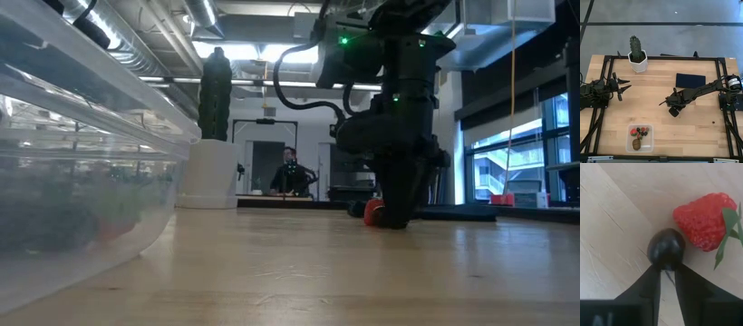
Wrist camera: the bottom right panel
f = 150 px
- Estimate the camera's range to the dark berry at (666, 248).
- I'd say 8.7 centimeters.
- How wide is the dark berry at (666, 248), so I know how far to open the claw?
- I'd say 2.2 centimeters.
